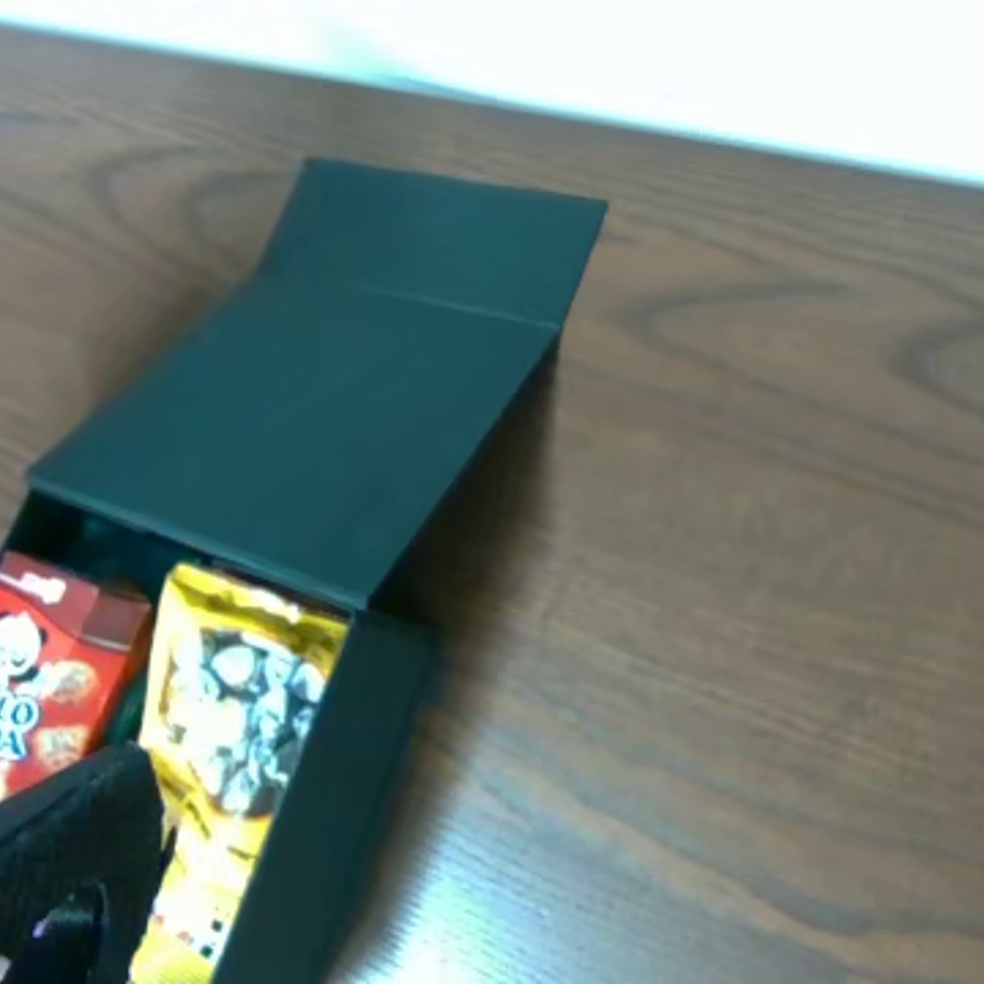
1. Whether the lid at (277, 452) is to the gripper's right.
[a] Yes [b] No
b
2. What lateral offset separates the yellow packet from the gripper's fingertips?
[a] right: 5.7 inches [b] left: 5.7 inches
b
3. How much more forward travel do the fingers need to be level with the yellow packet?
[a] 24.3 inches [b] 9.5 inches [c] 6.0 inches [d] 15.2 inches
b
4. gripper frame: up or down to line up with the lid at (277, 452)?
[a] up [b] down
b
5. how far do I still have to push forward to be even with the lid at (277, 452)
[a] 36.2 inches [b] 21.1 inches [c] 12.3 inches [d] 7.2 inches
c
